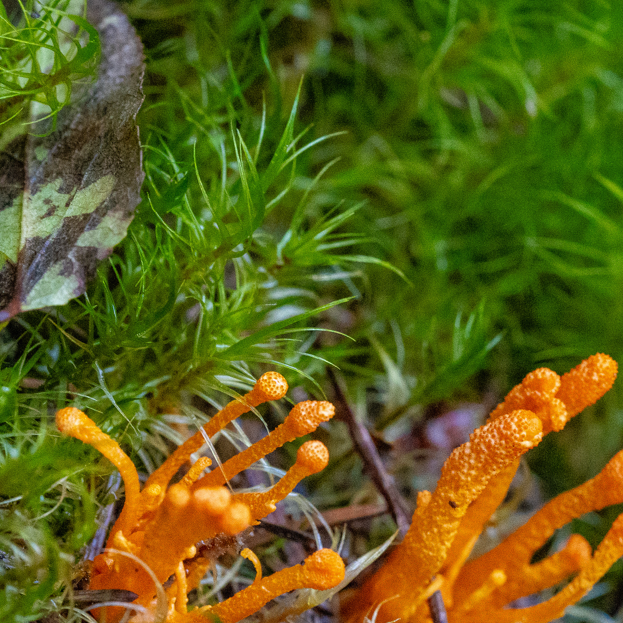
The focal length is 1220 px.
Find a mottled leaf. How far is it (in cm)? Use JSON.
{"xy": [65, 174], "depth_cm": 14.8}
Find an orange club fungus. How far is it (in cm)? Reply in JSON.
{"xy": [512, 558], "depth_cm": 15.4}
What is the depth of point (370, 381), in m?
0.171
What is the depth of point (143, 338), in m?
0.145
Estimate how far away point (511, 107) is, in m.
0.190
